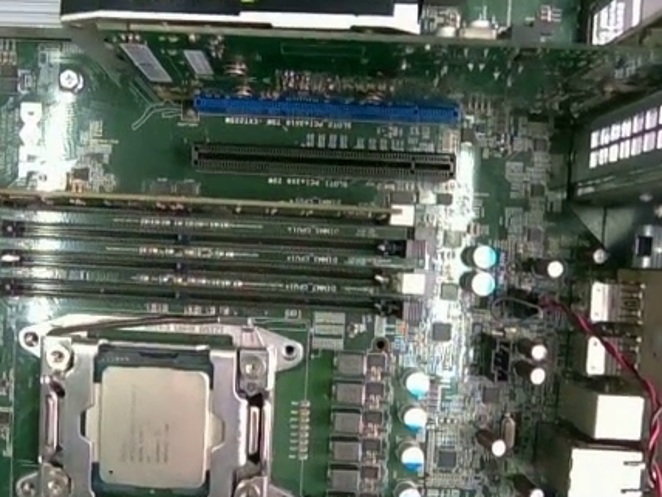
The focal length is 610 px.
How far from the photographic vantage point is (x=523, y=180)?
222mm

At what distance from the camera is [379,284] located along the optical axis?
21.3 cm

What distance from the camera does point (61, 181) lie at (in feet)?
0.701

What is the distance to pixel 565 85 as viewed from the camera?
178mm

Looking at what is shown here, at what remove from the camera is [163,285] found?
0.213m

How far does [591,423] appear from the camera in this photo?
0.196 meters

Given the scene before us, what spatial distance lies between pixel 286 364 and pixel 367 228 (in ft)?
0.184

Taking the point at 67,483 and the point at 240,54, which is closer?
the point at 240,54

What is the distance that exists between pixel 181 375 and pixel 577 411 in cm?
13.4

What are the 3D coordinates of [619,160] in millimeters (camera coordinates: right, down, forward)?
(86, -26, 191)

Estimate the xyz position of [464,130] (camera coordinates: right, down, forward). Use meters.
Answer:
(0.047, -0.041, 0.221)

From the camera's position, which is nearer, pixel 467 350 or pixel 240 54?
pixel 240 54

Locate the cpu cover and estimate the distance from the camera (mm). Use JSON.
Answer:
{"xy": [254, 426], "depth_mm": 212}

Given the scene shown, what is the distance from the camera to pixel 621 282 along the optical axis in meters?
0.213

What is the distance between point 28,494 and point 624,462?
205mm

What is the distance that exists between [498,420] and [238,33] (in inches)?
6.23

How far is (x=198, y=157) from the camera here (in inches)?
8.16
